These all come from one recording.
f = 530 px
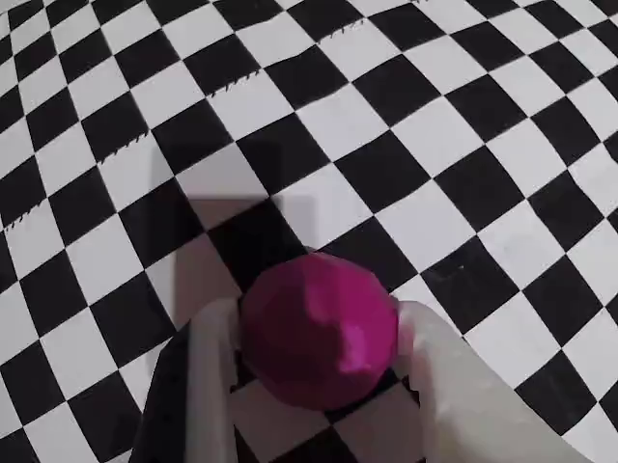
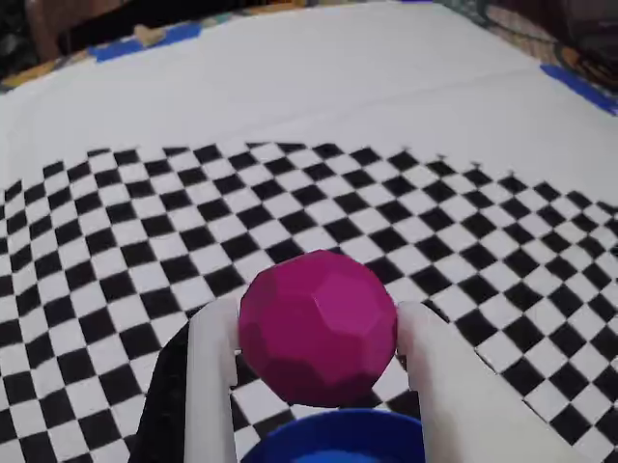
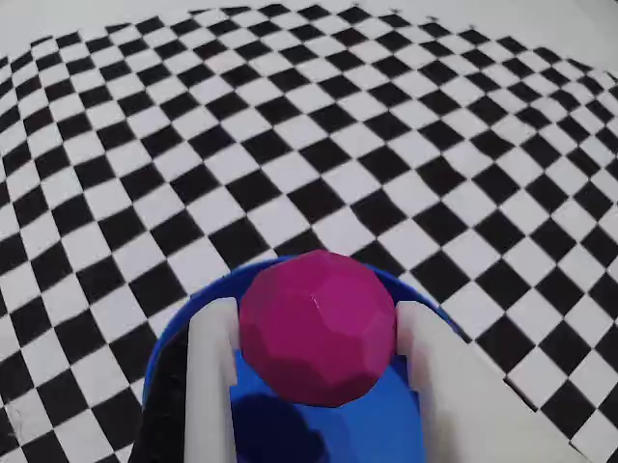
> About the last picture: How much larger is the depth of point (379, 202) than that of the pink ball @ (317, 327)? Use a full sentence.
Point (379, 202) is more remote from the camera than the pink ball @ (317, 327) by 0.129m.
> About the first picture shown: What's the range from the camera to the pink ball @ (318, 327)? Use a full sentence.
Relative to the camera, the pink ball @ (318, 327) sits at a depth of 0.109m.
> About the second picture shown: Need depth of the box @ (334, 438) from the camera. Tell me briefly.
The scene depth at the box @ (334, 438) is 0.208m.
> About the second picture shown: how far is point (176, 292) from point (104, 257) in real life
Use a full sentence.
The direct distance between point (104, 257) and point (176, 292) works out to 0.055m.
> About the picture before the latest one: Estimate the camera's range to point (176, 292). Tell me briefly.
The distance between the lens and point (176, 292) is 0.278m.
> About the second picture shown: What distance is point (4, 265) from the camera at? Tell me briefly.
The scene depth at point (4, 265) is 0.275m.
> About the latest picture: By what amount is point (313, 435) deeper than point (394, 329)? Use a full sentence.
The depth of point (313, 435) minus the depth of point (394, 329) comes out to 0.052m.
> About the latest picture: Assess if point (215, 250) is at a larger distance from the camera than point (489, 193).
No
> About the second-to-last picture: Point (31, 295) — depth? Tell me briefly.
The depth of point (31, 295) is 0.261m.
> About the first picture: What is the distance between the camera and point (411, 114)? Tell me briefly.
Point (411, 114) sits 0.155m from the camera.
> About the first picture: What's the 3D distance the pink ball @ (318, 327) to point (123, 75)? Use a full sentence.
The distance separating the pink ball @ (318, 327) and point (123, 75) is roughly 0.114m.
